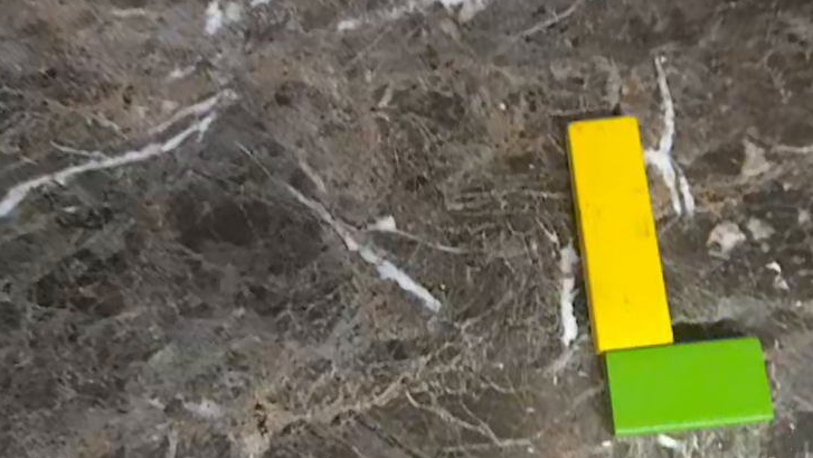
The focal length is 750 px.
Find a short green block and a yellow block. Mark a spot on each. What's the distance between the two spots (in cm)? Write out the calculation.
Short green block: at (688, 386), depth ≈ 28.3 cm
Yellow block: at (629, 307), depth ≈ 29.4 cm
Offset in the image plane ≈ 3.4 cm
Depth offset = 29.4 − 28.3 = 1.1 cm
Straight-line distance = √(offset in the image plane² + depth offset²) = √(3.4² + 1.1²) = 3.6 cm
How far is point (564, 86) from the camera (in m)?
0.340
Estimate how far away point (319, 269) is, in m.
0.318
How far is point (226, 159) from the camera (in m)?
0.333
